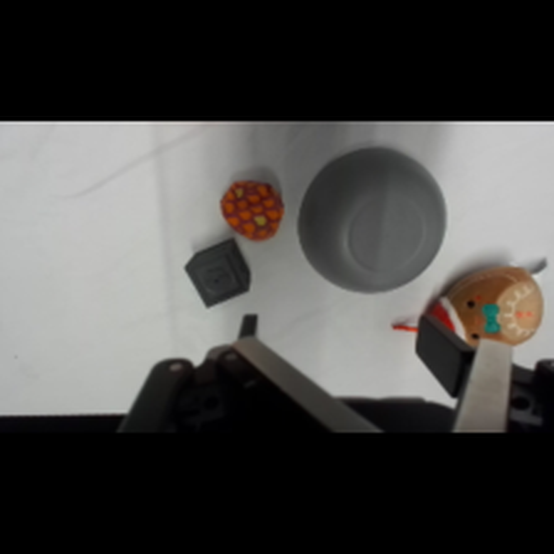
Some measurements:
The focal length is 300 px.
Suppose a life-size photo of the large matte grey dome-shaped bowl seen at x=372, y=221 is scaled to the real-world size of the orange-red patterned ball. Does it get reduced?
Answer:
Yes.
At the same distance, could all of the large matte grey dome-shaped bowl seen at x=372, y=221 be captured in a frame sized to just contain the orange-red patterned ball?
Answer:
No.
